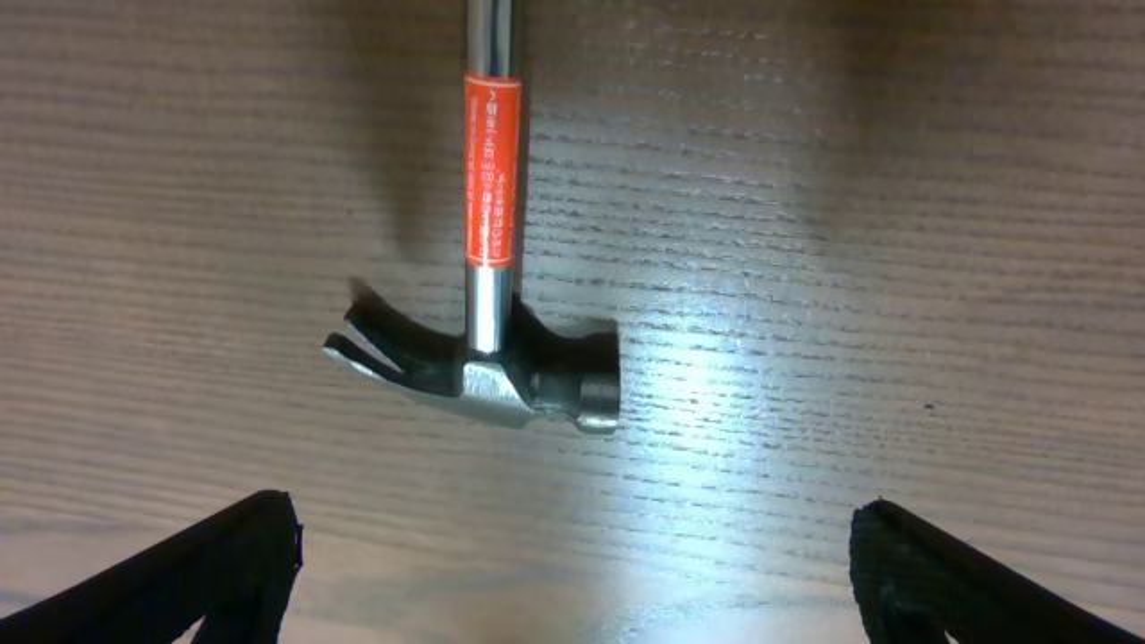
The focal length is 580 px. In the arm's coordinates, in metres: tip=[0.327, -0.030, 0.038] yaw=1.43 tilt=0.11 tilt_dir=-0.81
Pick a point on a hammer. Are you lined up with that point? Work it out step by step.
Hammer: at (507, 374)
Spot straight below the gripper: (584, 387)
Error right in the image ~ -0.018 m
Error up in the image ~ 0.003 m
Image right, in the arm's axes = (cos(yaw), sin(yaw)) = (cos(1.43), sin(1.43)) = (0.140, 0.990)
Image up, in the arm's axes = (-sin(yaw), cos(yaw)) = (-0.990, 0.140)
Move = error right * image right + error up * image up = -0.018 * (0.140, 0.990) + 0.003 * (-0.990, 0.140) = (-0.005, -0.017) m
Goal = tip + move = (0.327, -0.030) + (-0.005, -0.017) = (0.322, -0.047) m
Length of the move = sqrt((-0.005)**2 + (-0.017)**2) = 0.018 m
Lined up (within 0.02 m)? 0.018 < 0.02, so yes
